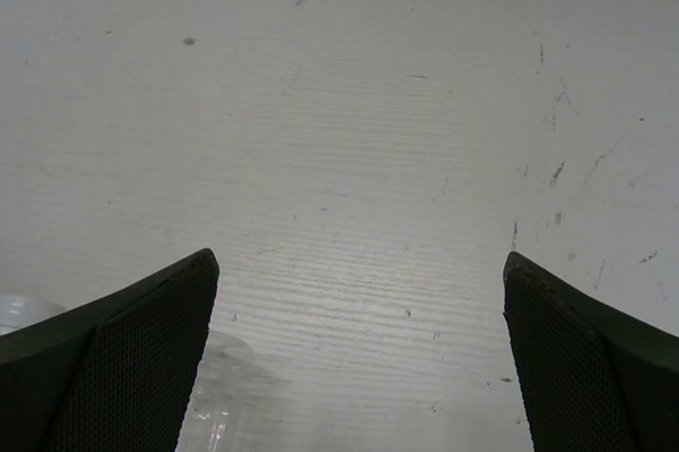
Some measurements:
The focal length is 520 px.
From the fingertips, the distance to the white cap at (8, 312) comes to 197 millimetres.
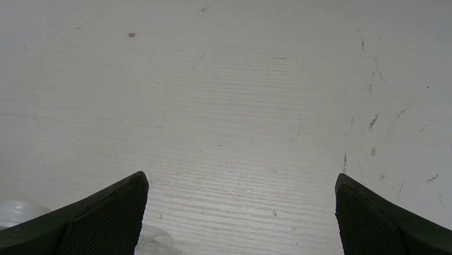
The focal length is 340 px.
From the fingertips, the distance to the white cap at (13, 213) comes to 200 millimetres.
